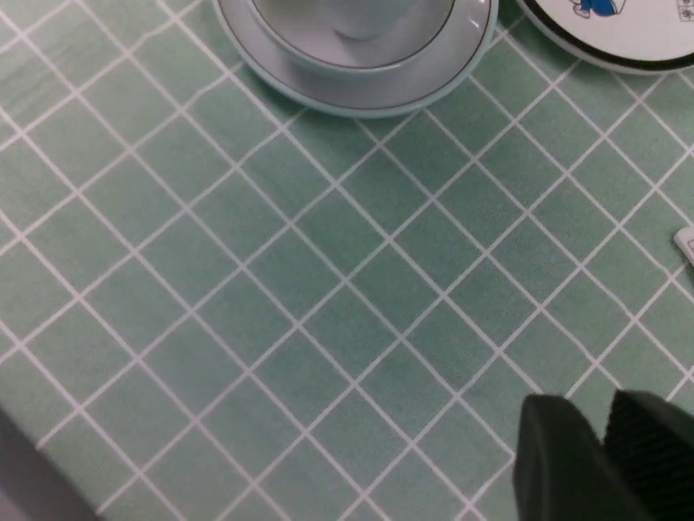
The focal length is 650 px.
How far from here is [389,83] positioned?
0.407 metres

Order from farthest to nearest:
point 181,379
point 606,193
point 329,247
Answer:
1. point 606,193
2. point 329,247
3. point 181,379

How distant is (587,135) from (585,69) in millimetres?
49

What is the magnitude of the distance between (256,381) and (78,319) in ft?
0.342

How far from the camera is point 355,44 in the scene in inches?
15.72

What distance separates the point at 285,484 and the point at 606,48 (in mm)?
347

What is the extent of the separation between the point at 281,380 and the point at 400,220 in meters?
0.122

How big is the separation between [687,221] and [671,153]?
0.157 ft

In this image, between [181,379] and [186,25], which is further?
[186,25]

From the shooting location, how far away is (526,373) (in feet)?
1.296

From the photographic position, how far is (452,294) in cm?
40.0

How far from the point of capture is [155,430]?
358 mm

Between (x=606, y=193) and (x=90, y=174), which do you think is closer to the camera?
(x=90, y=174)

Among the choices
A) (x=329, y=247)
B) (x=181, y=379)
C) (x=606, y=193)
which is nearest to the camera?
(x=181, y=379)

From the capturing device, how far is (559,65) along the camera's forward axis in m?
0.448

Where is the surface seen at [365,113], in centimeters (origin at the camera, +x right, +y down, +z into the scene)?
(1.1, -8.8, 39.8)

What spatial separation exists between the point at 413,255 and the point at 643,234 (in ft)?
0.509

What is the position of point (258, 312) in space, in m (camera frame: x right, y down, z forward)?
(-0.051, 0.030, 0.380)

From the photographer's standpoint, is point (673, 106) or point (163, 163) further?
point (673, 106)

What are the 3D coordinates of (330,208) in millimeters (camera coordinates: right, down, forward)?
(-10, -32, 400)

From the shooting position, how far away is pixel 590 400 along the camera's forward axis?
0.398 metres

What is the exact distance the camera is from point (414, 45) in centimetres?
40.2

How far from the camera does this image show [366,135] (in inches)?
16.32
